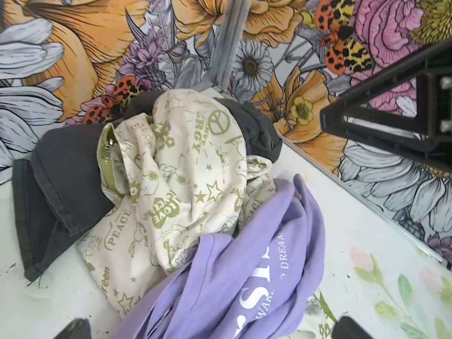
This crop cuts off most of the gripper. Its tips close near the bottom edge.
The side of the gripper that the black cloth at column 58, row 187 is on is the left.
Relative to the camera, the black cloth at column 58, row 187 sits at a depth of 38.5 centimetres.
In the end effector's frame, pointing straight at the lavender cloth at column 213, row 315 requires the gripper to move down.
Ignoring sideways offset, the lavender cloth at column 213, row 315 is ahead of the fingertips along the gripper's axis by 14.6 centimetres.
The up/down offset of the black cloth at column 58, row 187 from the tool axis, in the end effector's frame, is 9.7 centimetres down.
